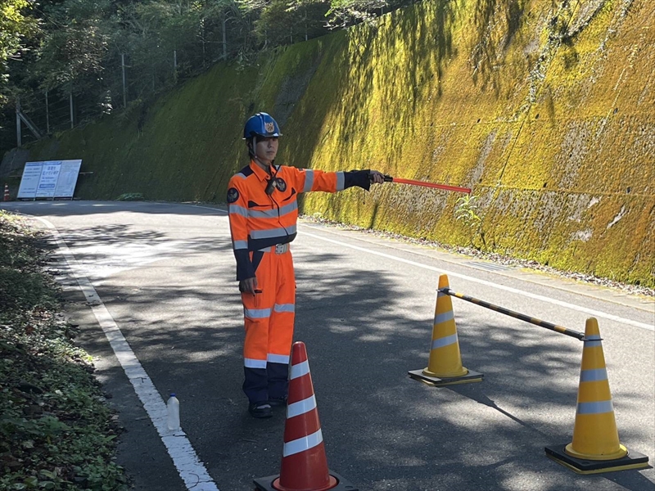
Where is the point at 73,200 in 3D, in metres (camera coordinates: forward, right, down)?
(39.25, -12.73, -2.24)

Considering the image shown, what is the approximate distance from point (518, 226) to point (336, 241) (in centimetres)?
398

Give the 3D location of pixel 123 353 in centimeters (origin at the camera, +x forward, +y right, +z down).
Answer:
(710, -185, 98)

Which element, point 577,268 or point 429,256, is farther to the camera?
point 429,256

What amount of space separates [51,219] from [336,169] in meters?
7.88

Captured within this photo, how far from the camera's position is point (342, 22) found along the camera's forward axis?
26156mm

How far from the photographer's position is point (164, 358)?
274 inches

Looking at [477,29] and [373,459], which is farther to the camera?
[477,29]

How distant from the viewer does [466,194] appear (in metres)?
13.9

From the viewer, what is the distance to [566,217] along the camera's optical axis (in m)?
11.5

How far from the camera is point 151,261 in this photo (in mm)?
12867

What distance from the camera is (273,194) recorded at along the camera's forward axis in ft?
18.2

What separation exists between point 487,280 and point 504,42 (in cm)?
620

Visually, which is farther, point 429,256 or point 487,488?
point 429,256

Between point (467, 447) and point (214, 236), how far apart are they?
460 inches

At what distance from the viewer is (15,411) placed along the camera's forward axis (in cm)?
504

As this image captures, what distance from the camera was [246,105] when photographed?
31.5 m

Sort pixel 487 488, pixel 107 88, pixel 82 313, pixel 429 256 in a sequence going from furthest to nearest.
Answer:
pixel 107 88 → pixel 429 256 → pixel 82 313 → pixel 487 488

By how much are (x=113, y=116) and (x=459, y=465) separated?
42.4 meters

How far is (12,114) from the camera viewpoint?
49656mm

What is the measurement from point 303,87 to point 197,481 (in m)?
23.1

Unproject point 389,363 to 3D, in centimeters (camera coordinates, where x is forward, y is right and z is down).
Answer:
(662, 52, 100)

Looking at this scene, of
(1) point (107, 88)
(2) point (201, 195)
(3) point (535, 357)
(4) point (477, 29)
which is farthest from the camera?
(1) point (107, 88)
